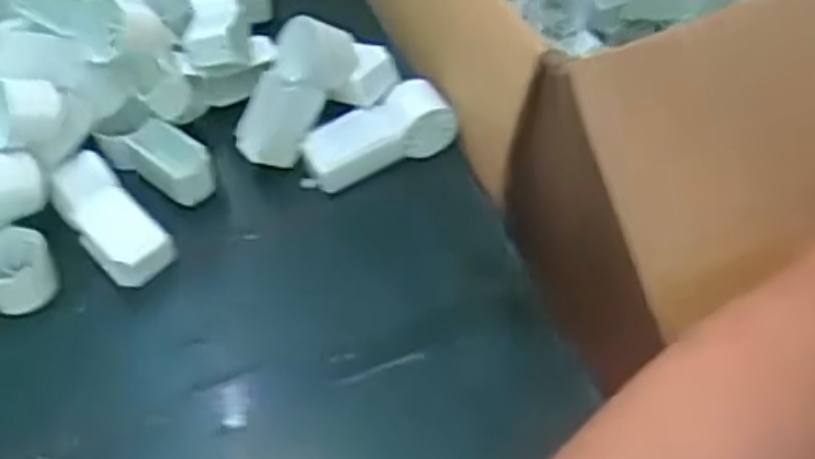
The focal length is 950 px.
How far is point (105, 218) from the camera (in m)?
0.532
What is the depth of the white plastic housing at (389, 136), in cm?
58.1
